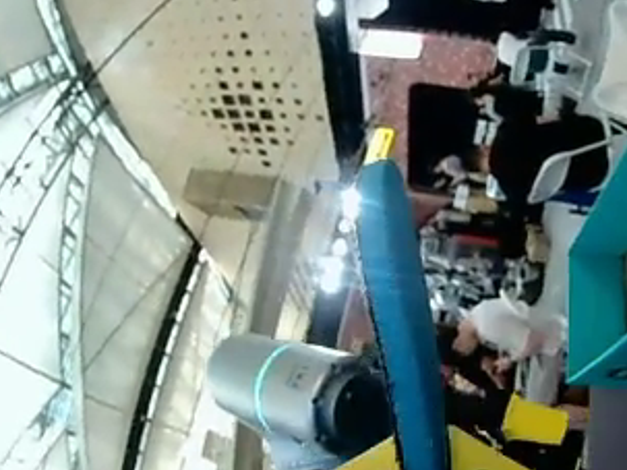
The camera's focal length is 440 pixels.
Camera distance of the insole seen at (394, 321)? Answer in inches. The camera is 3.2 inches from the insole seen at (394, 321).
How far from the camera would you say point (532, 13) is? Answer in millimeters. About 4932 millimeters from the camera.
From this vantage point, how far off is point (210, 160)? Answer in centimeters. Its depth is about 701.6 centimeters.
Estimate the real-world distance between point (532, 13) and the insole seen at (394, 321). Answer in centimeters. About 643.9 centimeters.
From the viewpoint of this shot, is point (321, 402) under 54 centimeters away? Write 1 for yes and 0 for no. 1
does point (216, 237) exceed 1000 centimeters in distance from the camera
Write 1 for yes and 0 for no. 0
